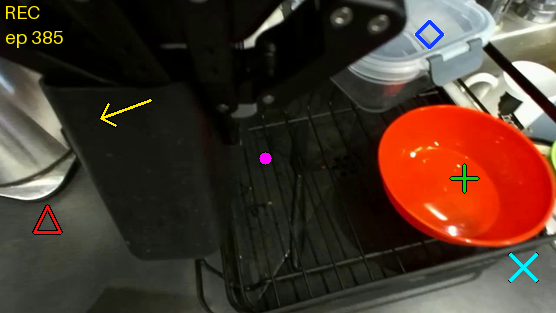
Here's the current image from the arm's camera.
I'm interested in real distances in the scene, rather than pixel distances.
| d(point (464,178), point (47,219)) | 45.1 cm |
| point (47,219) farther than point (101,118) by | 25.2 cm |
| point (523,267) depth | 31.2 cm |
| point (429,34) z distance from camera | 27.3 cm |
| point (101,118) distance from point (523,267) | 38.3 cm |
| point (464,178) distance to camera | 31.1 cm |
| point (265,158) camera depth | 36.1 cm |
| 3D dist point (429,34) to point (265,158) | 20.0 cm |
